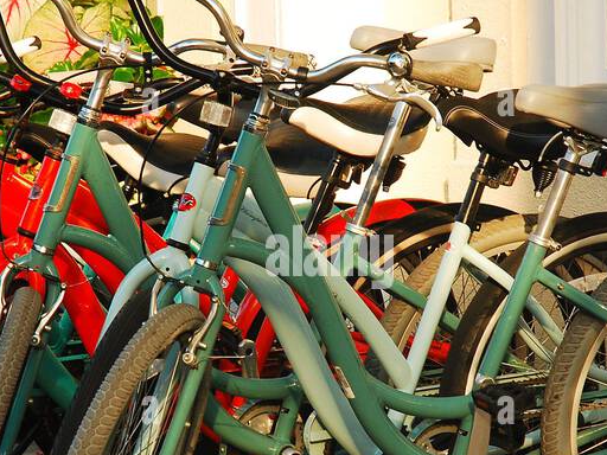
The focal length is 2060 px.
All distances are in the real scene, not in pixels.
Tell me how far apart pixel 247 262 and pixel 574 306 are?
39.8 inches

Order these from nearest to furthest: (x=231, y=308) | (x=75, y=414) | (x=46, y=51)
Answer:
(x=75, y=414) < (x=231, y=308) < (x=46, y=51)

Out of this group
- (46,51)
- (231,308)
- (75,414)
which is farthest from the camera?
(46,51)

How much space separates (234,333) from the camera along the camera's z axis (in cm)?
475

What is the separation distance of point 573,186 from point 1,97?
1.80 m

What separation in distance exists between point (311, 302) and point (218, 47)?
0.60m

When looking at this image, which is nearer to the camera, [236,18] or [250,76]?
[250,76]

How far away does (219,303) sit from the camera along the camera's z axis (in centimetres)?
416

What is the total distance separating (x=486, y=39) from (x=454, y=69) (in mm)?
195

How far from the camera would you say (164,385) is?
161 inches

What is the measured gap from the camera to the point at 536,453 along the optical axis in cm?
465

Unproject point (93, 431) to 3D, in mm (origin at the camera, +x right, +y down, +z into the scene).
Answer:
(-402, 391, 3922)

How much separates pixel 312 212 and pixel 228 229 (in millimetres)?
699

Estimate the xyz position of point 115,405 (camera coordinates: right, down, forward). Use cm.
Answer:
(-36, 34, 394)

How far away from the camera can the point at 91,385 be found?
4137 millimetres

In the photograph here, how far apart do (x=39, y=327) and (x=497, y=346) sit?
40.5 inches

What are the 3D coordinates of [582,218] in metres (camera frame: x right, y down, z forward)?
(0.68, -0.02, 5.00)

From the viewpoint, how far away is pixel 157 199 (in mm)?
5243

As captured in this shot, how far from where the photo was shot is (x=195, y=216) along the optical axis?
4.24 metres

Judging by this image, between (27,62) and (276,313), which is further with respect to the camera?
(27,62)

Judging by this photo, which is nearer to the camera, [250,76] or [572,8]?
[250,76]

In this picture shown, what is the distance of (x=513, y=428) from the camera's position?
4.67m

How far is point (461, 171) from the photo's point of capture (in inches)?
240
